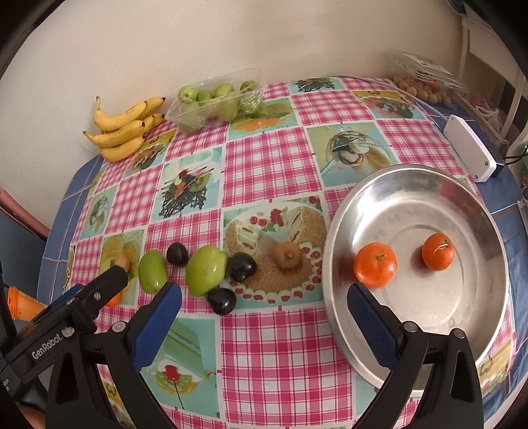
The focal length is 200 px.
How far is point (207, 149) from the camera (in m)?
0.299
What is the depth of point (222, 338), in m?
0.173
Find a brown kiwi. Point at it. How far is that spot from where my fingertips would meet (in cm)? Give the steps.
Where the fingertips would meet: at (264, 282), depth ≈ 12.9 cm
Brown kiwi: at (286, 253), depth ≈ 17.5 cm
Ahead = object depth - fingertip depth = 17.5 - 12.9 = 4.6 cm
Right of the fingertips ≈ 2.0 cm
Down from the fingertips ≈ -1.3 cm
Distance = sqrt(ahead^2 + right^2 + down^2) = sqrt(4.6^2 + 2.0^2 + (-1.3)^2) = 5.2 cm
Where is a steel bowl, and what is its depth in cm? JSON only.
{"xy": [400, 204], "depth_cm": 18.7}
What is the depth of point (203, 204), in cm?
25.1
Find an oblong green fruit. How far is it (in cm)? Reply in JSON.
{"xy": [152, 276], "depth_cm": 18.9}
